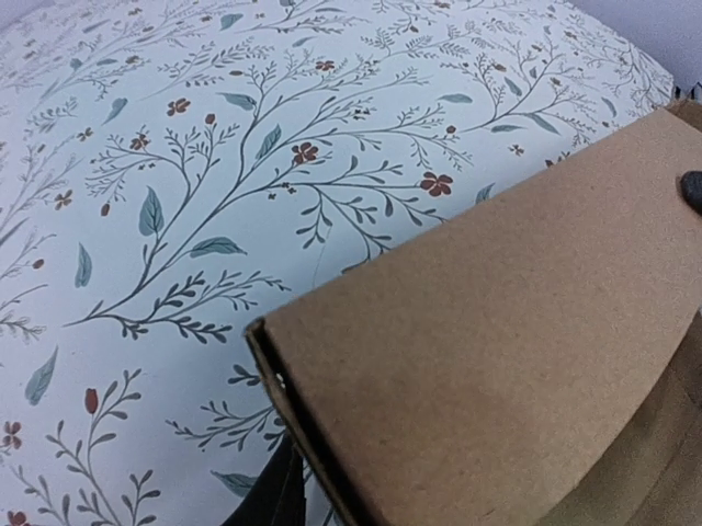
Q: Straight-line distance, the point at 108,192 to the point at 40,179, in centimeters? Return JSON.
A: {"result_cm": 6.4}
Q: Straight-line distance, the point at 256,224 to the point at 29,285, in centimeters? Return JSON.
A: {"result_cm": 13.2}
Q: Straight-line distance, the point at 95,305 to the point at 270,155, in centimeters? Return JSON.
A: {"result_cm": 12.0}
